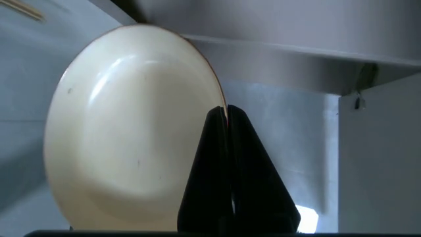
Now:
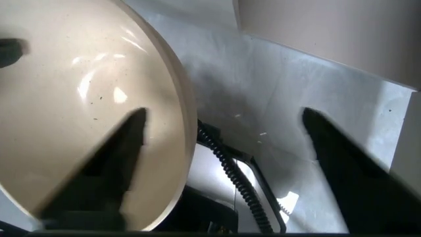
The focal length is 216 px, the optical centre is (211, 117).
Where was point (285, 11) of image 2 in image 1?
[229, 54]
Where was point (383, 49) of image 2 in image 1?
[308, 70]
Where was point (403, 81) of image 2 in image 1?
[329, 92]
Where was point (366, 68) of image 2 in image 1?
[299, 86]
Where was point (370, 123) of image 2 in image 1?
[323, 128]
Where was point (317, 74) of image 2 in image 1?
[272, 95]
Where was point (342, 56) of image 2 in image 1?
[279, 80]
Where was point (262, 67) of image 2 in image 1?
[227, 96]
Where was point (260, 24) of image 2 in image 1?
[213, 65]
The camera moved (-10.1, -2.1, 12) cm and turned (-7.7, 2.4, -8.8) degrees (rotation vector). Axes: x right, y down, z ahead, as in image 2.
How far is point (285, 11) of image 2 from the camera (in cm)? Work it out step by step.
Same point in image 1: (229, 54)
Lens distortion: small
Corrected for the turn = (229, 54) rotated by (7.7, -2.4, 8.8) degrees = (233, 24)
Disparity in x = 233 - 285 = -52 px
Pixels from centre = 233 - 211 = 22 px
Depth = (focal length · move right - pixels from centre · move ahead) / disparity = (216 · (-10.1) - 22 · 12) / (-52) = (-2181.6 - 264) / (-52) = -2445.6 / (-52) = 47.0 cm
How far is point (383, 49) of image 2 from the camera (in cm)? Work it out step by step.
Same point in image 1: (308, 70)
Lens distortion: small
Corrected for the turn = (308, 70) rotated by (7.7, -2.4, 8.8) degrees = (309, 55)
Disparity in x = 309 - 383 = -74 px
Pixels from centre = 309 - 211 = 98 px
Depth = (focal length · move right - pixels from centre · move ahead) / disparity = (216 · (-10.1) - 98 · 12) / (-74) = (-2181.6 - 1176) / (-74) = -3357.6 / (-74) = 45.4 cm
